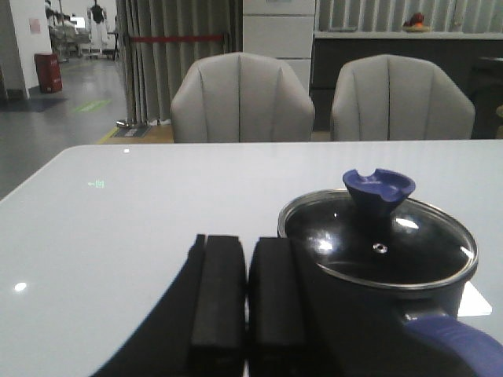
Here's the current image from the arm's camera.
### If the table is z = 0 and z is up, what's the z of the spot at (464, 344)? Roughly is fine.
9cm

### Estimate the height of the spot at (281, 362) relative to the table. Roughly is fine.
21cm

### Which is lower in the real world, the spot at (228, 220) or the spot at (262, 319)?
the spot at (228, 220)

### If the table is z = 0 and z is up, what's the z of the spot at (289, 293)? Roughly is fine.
21cm

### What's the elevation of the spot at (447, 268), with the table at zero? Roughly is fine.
10cm

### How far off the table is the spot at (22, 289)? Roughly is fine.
0cm

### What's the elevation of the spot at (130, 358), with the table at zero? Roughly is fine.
22cm

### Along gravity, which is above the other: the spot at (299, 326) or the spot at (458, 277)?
the spot at (299, 326)

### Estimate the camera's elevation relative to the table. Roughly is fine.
27cm

